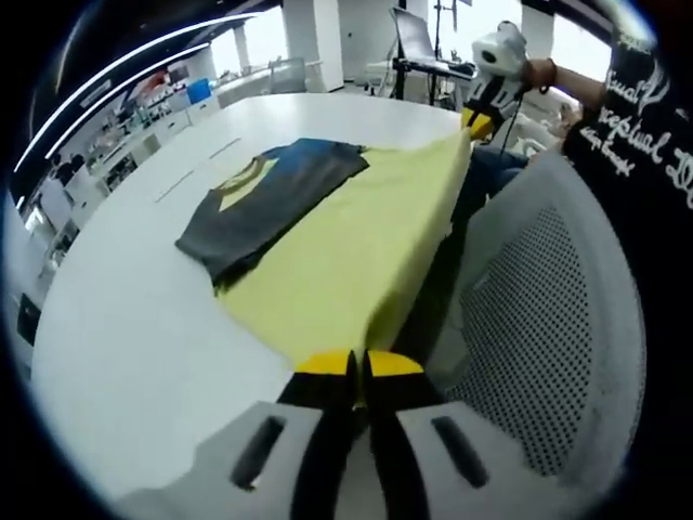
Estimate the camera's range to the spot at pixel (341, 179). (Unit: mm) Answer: Roughly 341mm from the viewpoint.
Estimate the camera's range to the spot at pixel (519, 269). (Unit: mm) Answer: Roughly 139mm from the viewpoint.
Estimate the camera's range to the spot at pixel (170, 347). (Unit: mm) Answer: Roughly 184mm from the viewpoint.
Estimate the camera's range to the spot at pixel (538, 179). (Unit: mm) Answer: Roughly 140mm from the viewpoint.
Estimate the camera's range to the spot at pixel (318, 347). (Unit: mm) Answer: Roughly 190mm from the viewpoint.
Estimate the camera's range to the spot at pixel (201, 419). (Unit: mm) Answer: Roughly 140mm from the viewpoint.
